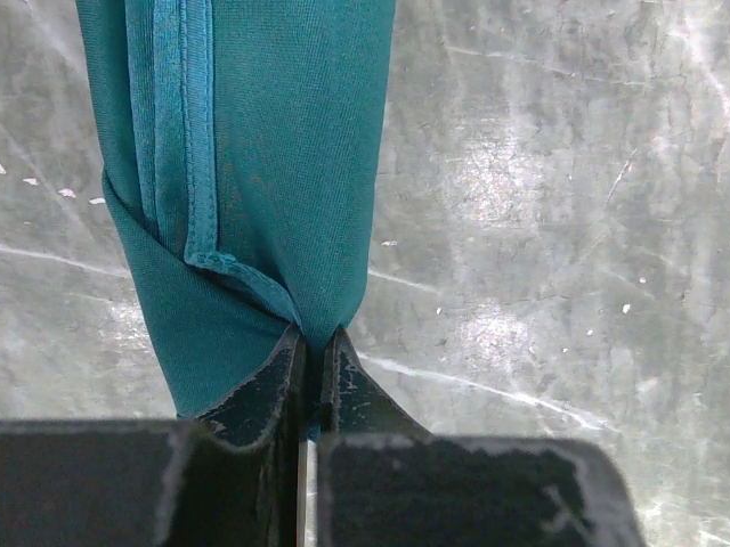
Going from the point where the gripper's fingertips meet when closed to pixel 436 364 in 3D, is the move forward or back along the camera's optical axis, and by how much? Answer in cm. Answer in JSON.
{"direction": "forward", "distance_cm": 2.7}

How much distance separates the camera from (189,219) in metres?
0.14

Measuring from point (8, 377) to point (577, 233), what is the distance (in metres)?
0.20

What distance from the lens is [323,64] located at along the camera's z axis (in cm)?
12.5

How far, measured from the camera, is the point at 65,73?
0.13 m

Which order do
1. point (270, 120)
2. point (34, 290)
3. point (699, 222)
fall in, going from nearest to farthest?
point (270, 120)
point (34, 290)
point (699, 222)

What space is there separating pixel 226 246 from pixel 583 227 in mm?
116

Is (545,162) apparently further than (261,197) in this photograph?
Yes

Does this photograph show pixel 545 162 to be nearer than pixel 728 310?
Yes

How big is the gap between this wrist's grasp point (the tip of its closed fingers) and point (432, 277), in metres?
0.04

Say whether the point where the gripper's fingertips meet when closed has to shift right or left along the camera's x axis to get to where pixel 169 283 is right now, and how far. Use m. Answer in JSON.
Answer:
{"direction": "left", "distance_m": 0.044}

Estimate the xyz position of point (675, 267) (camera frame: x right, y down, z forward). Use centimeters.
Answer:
(10.9, -0.2, 17.6)

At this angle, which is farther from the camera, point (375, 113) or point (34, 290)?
point (34, 290)

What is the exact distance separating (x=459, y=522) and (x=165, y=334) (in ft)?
0.43

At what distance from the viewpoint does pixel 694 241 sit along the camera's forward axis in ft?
0.57

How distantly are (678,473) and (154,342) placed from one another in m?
0.21

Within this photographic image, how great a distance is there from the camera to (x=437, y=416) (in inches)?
7.14

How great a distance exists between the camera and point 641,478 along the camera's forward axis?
0.20 m

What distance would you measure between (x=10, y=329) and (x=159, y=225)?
6.6cm

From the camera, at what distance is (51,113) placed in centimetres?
13.7

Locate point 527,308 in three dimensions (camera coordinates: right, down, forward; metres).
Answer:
(0.056, 0.012, 0.174)

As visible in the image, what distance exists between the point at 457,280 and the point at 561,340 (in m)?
0.05

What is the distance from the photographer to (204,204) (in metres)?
0.14

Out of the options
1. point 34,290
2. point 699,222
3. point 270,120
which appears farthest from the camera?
point 699,222

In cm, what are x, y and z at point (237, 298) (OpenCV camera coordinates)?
(-3.7, 0.7, 14.2)

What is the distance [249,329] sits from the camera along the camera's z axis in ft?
0.47

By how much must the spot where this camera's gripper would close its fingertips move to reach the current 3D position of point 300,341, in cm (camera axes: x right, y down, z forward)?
(-0.4, -0.1, -2.2)
